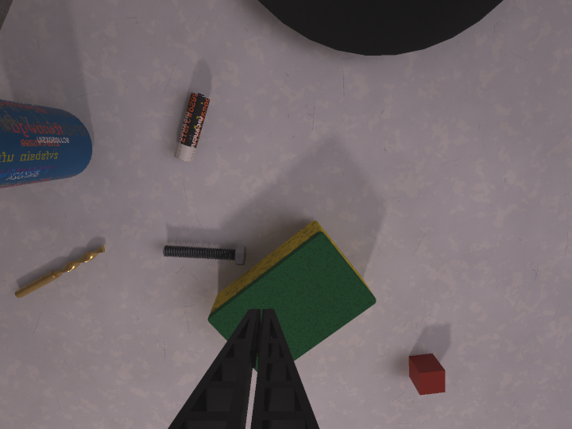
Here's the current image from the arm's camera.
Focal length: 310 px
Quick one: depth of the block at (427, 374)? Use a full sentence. As far as I can tell, the block at (427, 374) is 27.5 centimeters from the camera.
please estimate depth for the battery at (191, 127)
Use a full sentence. The battery at (191, 127) appears at a camera distance of 23.1 centimeters.
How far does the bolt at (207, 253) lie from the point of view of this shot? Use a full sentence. The estimated depth of the bolt at (207, 253) from the camera is 25.6 centimeters.
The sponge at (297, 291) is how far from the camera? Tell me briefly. The sponge at (297, 291) sits 23.4 centimeters from the camera.
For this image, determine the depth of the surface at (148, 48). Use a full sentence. Seen from the camera, the surface at (148, 48) lies at a depth of 23.2 centimeters.
